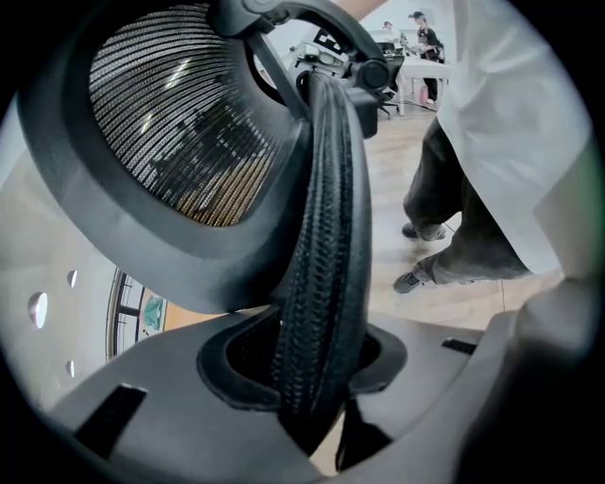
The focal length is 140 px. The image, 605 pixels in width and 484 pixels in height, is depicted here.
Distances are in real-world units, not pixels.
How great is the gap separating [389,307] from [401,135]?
75.41 inches

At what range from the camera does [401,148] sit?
123.3cm

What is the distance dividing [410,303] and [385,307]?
17.4 centimetres

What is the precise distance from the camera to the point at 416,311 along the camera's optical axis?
0.719 meters

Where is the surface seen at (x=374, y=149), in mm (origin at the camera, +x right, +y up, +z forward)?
(848, 1040, 1380)

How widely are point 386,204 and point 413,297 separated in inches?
29.74

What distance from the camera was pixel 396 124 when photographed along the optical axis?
4.651ft

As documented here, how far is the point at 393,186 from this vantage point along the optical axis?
3.664ft

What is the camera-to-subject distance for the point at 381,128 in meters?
1.489

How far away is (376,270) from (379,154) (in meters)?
1.273

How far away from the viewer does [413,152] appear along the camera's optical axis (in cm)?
115.2

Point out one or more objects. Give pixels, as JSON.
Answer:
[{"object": "mesh headrest", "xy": [180, 132]}]

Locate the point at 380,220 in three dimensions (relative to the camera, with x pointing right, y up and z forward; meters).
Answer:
(0.637, 0.152, 1.057)

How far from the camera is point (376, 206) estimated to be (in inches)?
44.04

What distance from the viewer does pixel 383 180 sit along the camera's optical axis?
118.9 centimetres
